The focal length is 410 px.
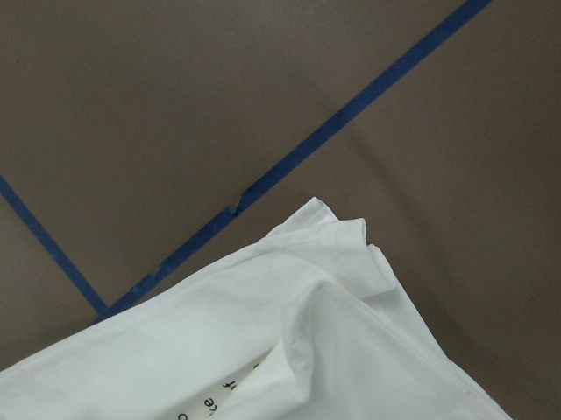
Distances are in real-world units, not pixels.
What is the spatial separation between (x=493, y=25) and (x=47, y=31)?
29.5 centimetres

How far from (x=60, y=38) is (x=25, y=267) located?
0.553 feet

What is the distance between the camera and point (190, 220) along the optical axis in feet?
0.916

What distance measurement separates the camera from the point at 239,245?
275mm

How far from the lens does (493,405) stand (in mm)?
248

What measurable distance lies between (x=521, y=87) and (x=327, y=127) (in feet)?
0.380

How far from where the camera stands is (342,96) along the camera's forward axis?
0.256 m

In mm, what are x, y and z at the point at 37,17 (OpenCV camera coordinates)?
(-174, -137, 287)

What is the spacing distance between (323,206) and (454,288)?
9.6cm

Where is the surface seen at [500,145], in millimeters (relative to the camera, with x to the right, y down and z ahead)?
(131, -38, 244)

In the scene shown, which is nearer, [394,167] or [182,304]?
[394,167]

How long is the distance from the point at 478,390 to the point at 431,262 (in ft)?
0.273

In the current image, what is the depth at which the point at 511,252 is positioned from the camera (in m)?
0.247

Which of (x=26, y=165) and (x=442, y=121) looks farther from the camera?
(x=26, y=165)

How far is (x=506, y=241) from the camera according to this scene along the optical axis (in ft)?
0.810

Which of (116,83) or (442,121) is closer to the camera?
(442,121)

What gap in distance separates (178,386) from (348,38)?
0.851ft

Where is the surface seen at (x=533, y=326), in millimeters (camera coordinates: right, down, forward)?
(154, 72, 247)

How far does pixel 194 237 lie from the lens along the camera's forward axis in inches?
11.02

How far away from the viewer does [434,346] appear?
0.831 feet

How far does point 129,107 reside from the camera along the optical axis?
280 mm
